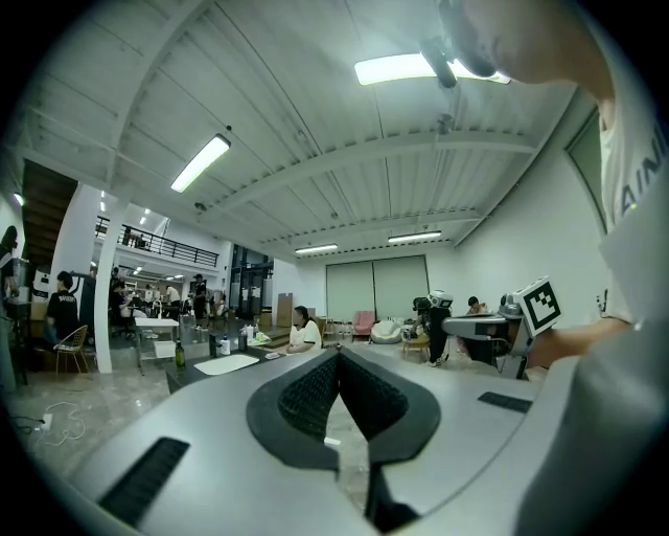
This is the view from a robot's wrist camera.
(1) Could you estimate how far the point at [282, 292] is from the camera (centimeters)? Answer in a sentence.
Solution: The z-distance from the camera to the point at [282, 292] is 589.1cm.
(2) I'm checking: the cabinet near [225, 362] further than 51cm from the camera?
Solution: yes
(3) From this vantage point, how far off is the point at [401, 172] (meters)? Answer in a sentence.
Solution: From where the picture was taken, the point at [401, 172] is about 1.901m away.
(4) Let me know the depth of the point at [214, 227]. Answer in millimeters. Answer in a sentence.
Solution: In this image, the depth of the point at [214, 227] is roughly 2891mm.
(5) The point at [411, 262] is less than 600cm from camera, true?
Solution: yes
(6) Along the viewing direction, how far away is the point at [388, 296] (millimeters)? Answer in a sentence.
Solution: In this image, the depth of the point at [388, 296] is roughly 4965mm.
